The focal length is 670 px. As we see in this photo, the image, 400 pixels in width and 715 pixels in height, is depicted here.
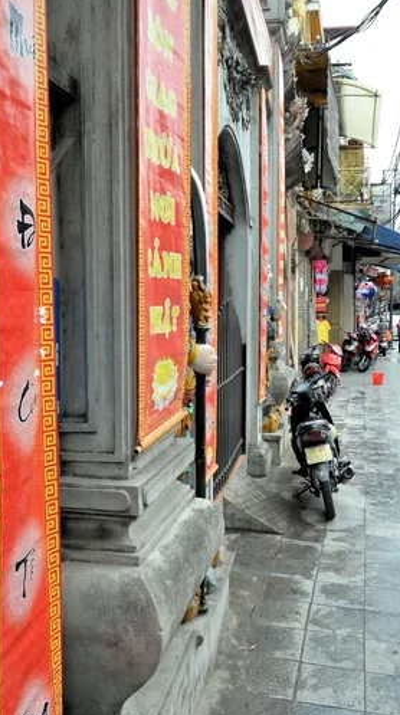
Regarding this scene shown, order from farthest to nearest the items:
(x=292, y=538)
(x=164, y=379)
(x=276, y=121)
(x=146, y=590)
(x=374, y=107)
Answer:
(x=374, y=107) → (x=276, y=121) → (x=292, y=538) → (x=164, y=379) → (x=146, y=590)

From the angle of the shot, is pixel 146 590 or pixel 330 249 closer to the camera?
pixel 146 590

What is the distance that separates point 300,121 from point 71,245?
970 centimetres

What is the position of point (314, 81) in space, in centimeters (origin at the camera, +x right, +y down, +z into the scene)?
(223, -539, 1311)

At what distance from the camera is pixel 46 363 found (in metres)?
2.09

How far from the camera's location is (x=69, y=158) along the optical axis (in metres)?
2.63

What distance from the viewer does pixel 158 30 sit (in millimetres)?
2915

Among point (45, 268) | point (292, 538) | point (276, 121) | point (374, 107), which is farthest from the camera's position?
point (374, 107)

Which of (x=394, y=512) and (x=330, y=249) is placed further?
(x=330, y=249)

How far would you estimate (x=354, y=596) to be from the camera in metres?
5.01

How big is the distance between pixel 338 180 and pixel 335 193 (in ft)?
1.94

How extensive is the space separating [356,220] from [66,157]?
15.4m

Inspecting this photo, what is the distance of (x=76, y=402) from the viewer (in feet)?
8.87

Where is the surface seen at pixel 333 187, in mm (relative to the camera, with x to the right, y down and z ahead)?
(3962, -5059, 20092)

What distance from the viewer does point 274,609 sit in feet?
15.7

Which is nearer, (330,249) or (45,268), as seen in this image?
(45,268)

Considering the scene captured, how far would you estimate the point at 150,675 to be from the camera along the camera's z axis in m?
2.53

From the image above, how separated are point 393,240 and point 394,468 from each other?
38.3 ft

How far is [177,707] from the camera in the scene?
10.4 ft

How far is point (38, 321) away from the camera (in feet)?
6.63

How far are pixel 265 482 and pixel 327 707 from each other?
430 centimetres

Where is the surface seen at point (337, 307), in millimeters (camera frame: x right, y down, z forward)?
(4934, -1812, 24312)

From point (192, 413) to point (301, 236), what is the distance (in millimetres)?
13077
